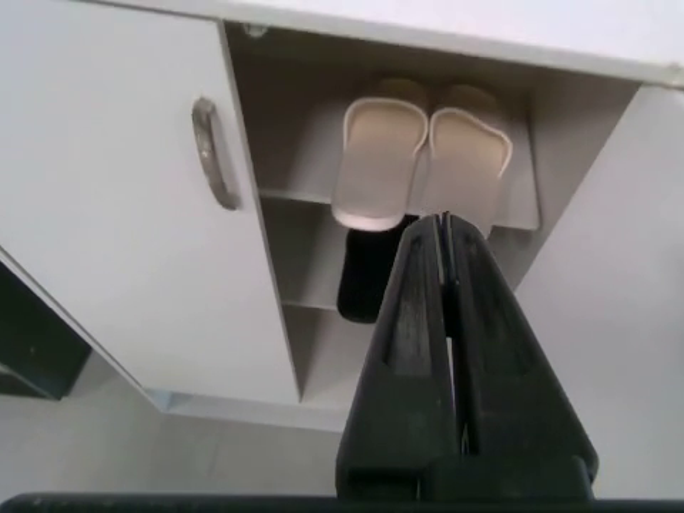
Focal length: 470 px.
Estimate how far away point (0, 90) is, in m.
0.368
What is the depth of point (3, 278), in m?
0.741
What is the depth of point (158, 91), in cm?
36.6
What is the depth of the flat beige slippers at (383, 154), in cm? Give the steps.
Actual span ≈ 8.6 cm
Opposite edges: (343, 148), (415, 159)
Span in pixels = √((415 - 343)² + (159 - 148)²) = 73 px
Distance = focal length × actual span / span in pixels = 470 × 8.6 / 73 = 55.4 cm
